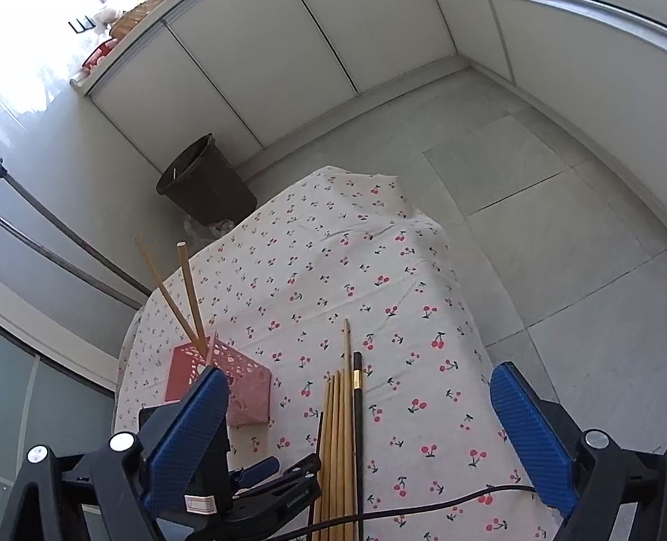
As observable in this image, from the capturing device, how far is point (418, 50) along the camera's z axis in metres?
1.018

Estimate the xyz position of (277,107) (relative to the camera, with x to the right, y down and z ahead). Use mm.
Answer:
(-210, -584, 1134)

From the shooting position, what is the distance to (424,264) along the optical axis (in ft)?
1.275

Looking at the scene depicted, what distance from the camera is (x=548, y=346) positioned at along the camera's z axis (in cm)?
48.4

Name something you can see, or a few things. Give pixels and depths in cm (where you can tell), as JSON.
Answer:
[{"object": "black cable", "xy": [422, 508]}, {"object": "brown waste bin", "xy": [206, 181], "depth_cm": 101.7}]

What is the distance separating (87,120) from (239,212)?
691mm

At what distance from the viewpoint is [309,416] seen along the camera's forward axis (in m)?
0.345

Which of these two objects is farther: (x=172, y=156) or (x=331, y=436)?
(x=172, y=156)

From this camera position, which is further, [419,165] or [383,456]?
[419,165]

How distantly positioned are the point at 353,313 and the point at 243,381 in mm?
147

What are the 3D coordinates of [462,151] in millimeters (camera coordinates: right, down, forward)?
(343, -323, 847)

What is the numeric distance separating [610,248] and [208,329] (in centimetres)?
72.7

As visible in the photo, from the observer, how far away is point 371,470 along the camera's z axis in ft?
0.914

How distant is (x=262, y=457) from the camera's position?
34.3 centimetres

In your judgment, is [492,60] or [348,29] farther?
[348,29]

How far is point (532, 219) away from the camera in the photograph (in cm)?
62.7

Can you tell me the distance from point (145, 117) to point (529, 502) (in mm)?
1426

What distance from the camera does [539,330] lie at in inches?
19.97
